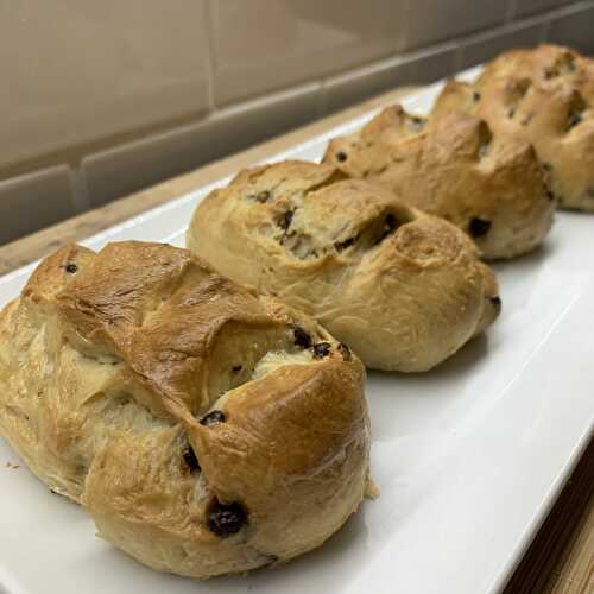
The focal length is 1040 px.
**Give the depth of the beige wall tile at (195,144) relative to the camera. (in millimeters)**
507 mm

